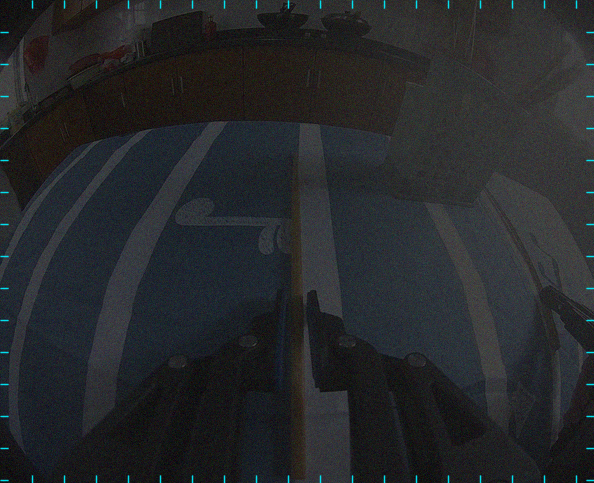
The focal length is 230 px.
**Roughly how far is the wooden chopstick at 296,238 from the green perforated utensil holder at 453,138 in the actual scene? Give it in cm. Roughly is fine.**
16 cm

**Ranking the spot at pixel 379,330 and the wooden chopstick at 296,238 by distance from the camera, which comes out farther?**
the wooden chopstick at 296,238

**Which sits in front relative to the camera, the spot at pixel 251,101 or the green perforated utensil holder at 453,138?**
the green perforated utensil holder at 453,138

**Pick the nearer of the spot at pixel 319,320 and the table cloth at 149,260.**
the spot at pixel 319,320

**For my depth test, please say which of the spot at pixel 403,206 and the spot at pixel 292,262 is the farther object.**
the spot at pixel 403,206

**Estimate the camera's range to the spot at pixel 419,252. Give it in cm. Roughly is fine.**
16 cm

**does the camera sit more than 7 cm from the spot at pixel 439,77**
yes

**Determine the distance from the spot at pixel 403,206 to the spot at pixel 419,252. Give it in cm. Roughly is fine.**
5 cm

